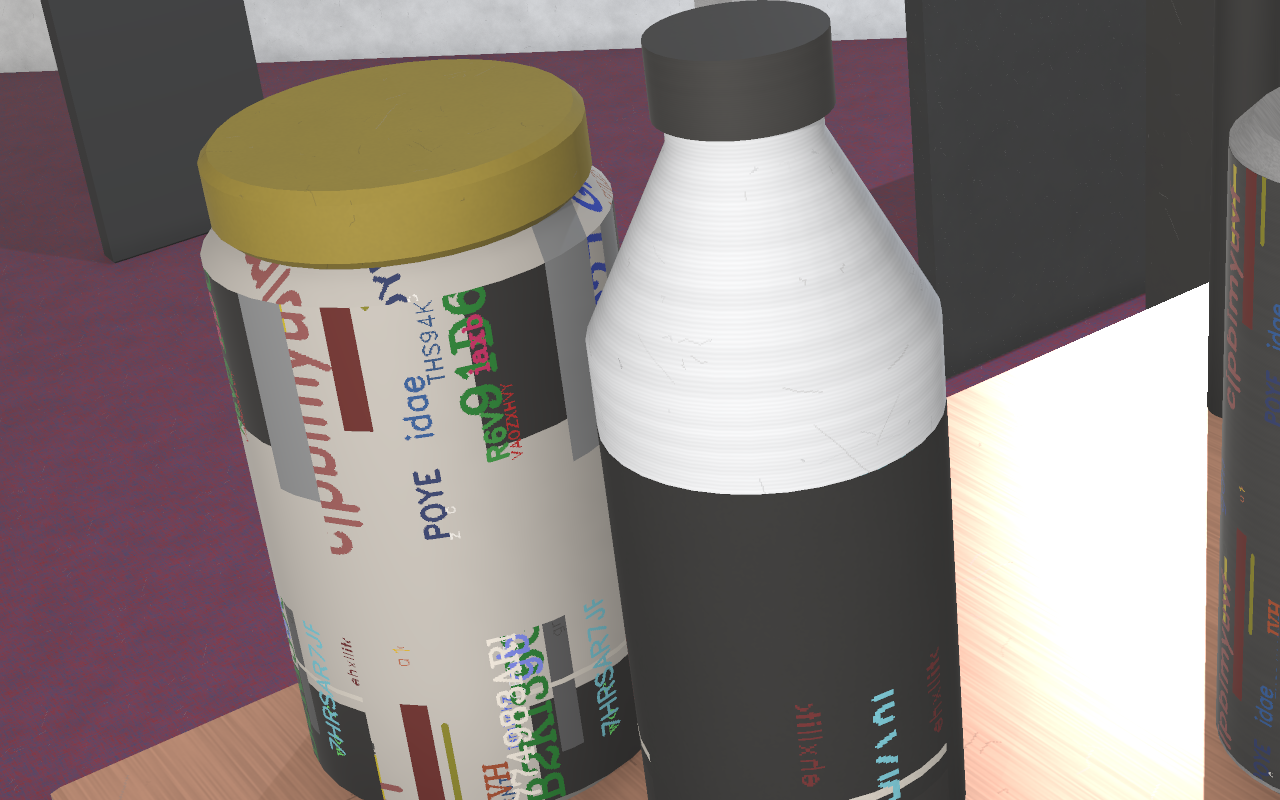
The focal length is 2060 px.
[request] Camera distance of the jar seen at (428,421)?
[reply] ~0.37 m
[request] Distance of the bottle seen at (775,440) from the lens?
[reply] ~0.32 m
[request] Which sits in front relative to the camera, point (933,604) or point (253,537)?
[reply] point (933,604)
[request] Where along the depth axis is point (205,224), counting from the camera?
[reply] ~3.31 m
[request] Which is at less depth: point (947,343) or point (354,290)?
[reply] point (354,290)
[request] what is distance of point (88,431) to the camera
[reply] ~2.73 m
